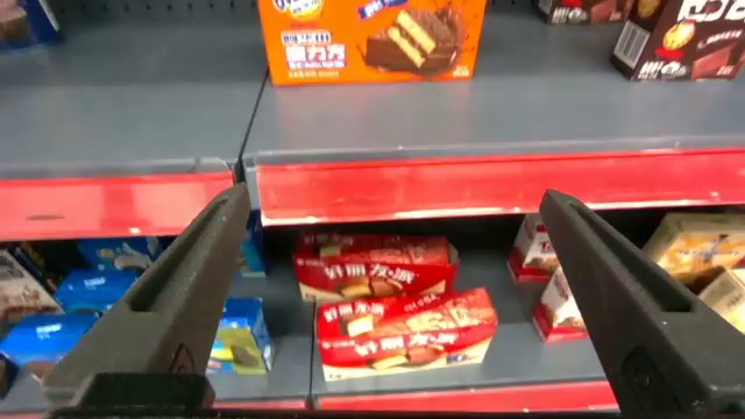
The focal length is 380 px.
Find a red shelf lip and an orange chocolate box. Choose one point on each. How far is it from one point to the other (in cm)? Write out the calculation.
Red shelf lip: pixel (444, 186), depth ~ 22.7 cm
Orange chocolate box: pixel (394, 335), depth ~ 44.0 cm
Offset in the image plane ~ 16.1 cm
Depth offset = 44.0 - 22.7 = 21.3 cm
Distance = sqrt(offset in the image plane**2 + depth offset**2) = sqrt(16.1**2 + 21.3**2) = 26.7 cm
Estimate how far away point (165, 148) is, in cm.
23.1
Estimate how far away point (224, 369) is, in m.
0.495
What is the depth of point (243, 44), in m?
0.359
